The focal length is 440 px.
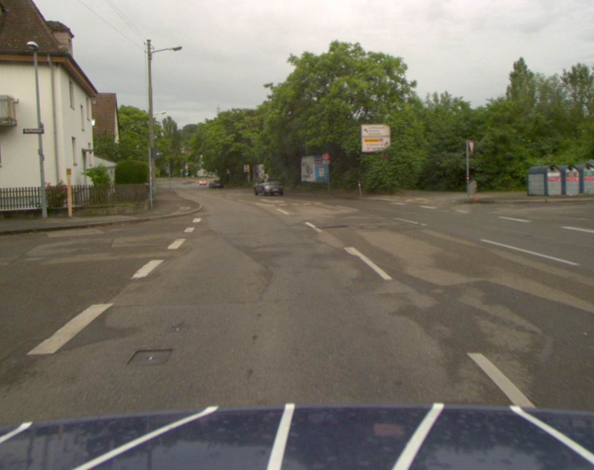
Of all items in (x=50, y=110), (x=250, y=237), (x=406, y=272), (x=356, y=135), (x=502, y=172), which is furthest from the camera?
(x=502, y=172)

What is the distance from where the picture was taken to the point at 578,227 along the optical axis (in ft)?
42.4

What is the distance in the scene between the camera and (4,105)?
17211mm

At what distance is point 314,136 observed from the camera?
3737cm

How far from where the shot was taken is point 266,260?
908 cm

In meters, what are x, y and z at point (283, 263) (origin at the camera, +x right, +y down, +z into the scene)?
(-0.26, 0.53, 8.61)

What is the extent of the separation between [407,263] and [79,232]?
1091 cm

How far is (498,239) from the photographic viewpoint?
35.8 ft

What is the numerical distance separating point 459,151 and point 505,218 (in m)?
22.3

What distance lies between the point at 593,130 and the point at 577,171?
8678mm

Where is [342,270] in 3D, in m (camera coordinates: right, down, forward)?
(0.80, 0.60, 7.82)

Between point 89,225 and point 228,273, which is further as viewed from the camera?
point 89,225

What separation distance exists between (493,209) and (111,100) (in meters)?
45.0

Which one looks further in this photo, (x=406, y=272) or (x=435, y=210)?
(x=435, y=210)

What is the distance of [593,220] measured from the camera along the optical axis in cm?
1490

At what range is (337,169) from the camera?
34.2 metres

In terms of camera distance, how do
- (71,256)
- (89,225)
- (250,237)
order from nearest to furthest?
(71,256) → (250,237) → (89,225)

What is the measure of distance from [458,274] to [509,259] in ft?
6.03

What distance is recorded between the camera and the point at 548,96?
3582 cm

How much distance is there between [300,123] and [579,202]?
1931 cm

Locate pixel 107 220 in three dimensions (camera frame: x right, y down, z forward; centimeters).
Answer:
(-695, -57, 1606)

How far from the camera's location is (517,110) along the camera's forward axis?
32.6m

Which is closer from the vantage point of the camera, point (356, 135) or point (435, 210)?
point (435, 210)
